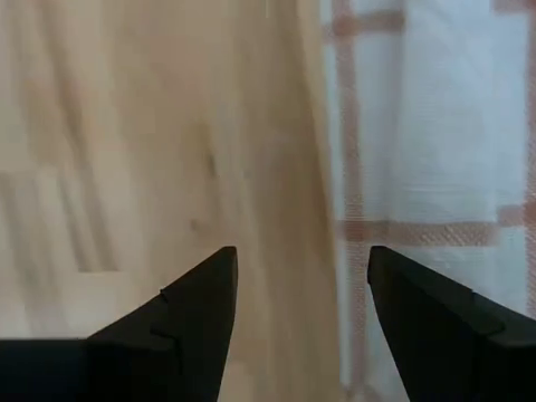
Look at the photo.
### how far sideways is the cloth @ x=442, y=168 from the tool tip
A rough figure will do.
Approximately 45 millimeters to the right.

### Forward distance along the gripper's axis, fingertips to the cloth @ x=442, y=168? A rough figure will do.
About 19 millimeters.

### In the picture from the camera on the wrist, what's the up/down difference between the cloth @ x=442, y=168 and the gripper's direction line? A rough figure will do.
Shift 25 millimeters up to line up.

